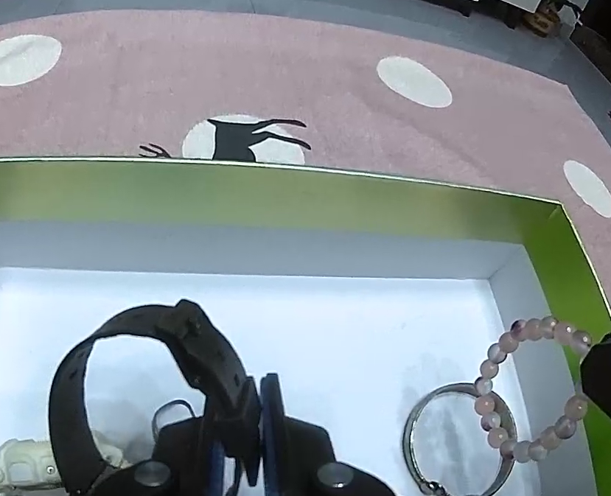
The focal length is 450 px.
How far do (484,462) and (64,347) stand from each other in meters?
0.200

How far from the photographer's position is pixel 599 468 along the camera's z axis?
0.155 meters

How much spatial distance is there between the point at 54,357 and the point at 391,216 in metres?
0.154

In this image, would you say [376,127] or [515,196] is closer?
[515,196]

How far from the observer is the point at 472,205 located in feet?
0.622

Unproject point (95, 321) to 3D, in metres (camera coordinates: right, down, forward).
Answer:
(-0.090, 0.031, 0.178)

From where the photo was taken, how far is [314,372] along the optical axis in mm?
195

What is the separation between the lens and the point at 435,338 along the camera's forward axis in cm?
22.2

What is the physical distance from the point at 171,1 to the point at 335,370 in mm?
1370

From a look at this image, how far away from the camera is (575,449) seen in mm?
172

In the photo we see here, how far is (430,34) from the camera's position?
1.536 metres

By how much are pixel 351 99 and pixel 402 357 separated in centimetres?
19.9

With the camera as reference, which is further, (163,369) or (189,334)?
(163,369)

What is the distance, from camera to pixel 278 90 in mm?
309

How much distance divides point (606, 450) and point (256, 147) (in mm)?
251

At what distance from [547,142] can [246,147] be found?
301mm

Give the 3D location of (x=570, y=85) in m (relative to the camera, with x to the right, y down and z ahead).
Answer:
(1.264, -0.763, 1.768)

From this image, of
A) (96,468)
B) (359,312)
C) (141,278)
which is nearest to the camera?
(96,468)

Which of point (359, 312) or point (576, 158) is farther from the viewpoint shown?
point (576, 158)

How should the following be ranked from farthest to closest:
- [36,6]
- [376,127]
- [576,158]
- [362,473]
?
[36,6] > [576,158] > [376,127] > [362,473]

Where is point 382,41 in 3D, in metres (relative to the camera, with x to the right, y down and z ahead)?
(0.078, -0.196, 0.398)

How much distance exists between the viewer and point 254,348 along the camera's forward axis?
0.632ft

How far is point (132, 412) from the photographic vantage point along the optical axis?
162 millimetres
